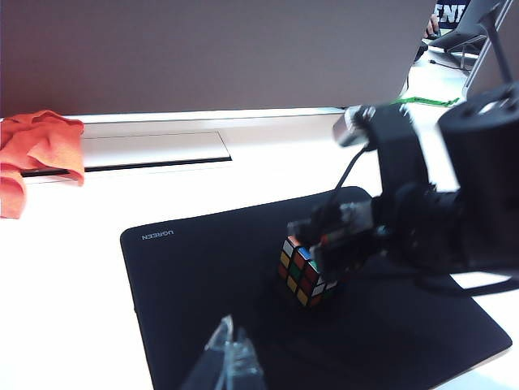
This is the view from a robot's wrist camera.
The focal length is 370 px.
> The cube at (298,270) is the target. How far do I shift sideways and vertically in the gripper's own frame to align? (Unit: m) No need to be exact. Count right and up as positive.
(0.04, -0.17)
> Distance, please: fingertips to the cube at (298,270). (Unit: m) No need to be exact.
0.29
